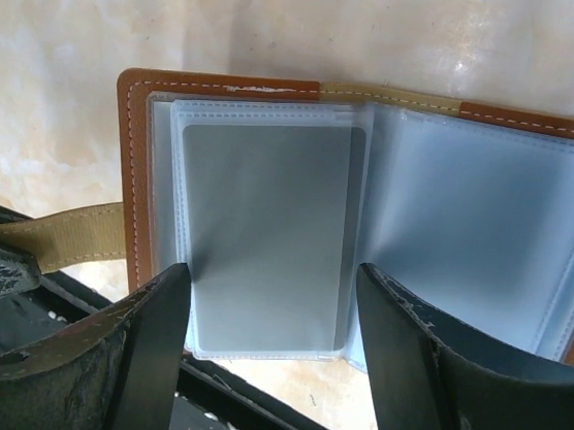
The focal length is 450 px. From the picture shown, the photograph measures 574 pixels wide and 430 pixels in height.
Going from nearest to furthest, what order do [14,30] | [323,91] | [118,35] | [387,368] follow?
1. [387,368]
2. [323,91]
3. [118,35]
4. [14,30]

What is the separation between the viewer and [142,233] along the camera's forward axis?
0.140 m

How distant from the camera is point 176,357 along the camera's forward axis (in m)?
0.126

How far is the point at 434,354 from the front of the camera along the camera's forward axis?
79 mm

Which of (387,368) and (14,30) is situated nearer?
(387,368)

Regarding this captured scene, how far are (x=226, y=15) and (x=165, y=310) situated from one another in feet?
0.333

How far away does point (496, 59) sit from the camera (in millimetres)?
118

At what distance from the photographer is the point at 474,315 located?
136 millimetres

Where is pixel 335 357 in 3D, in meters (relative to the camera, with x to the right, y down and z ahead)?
(0.018, 0.053, 0.167)

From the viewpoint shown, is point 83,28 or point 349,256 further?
point 83,28

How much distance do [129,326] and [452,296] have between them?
0.312ft

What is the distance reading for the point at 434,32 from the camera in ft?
0.405

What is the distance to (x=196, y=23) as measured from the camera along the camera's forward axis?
0.524ft

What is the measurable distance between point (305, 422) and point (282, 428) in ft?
0.058

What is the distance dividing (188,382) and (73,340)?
6.85 inches

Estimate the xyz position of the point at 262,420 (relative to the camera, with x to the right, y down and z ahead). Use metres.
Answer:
(-0.012, 0.103, 0.224)

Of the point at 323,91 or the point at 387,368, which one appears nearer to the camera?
the point at 387,368

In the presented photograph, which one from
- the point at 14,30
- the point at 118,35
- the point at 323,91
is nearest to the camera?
the point at 323,91

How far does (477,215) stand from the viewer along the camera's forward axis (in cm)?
12.6

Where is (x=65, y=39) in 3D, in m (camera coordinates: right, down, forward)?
(-0.098, -0.078, 0.195)

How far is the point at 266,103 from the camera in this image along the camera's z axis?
0.127m

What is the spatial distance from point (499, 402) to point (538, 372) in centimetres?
1.5

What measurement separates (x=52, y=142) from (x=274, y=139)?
150mm
